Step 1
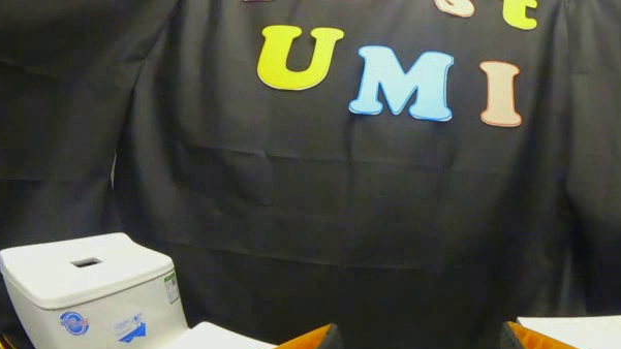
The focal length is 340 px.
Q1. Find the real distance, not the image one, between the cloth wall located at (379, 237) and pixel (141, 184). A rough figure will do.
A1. 901mm

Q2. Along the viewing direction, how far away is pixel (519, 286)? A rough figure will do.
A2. 1005mm

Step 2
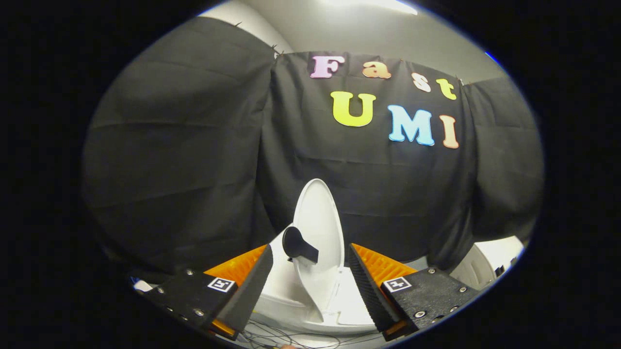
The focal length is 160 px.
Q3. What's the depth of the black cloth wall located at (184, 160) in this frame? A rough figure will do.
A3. 553mm

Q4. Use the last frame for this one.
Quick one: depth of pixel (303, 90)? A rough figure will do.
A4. 1003mm

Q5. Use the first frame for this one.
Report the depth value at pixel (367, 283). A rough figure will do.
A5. 1071mm

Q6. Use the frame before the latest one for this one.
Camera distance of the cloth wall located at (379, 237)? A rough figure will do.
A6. 1084mm

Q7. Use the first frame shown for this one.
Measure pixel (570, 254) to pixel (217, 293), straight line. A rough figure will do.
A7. 1276mm

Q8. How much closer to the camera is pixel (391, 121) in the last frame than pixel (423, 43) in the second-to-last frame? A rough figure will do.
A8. 224mm

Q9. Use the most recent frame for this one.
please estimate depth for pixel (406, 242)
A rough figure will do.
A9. 1014mm

